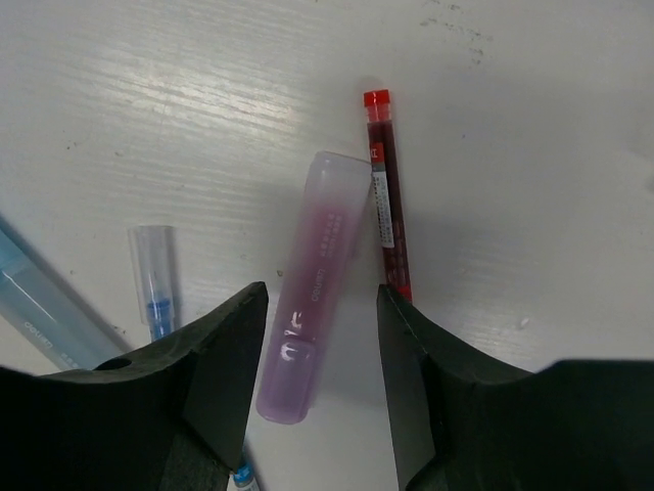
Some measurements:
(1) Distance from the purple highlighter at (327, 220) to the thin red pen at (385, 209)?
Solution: approximately 2.3 centimetres
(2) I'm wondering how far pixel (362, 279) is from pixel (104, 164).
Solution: approximately 11.2 centimetres
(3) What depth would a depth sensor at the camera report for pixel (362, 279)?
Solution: approximately 16.9 centimetres
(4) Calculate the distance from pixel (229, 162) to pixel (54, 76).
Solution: approximately 7.0 centimetres
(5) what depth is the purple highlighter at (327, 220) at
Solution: approximately 15.6 centimetres
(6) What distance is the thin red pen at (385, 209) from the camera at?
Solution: approximately 15.6 centimetres
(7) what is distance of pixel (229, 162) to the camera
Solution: approximately 15.5 centimetres
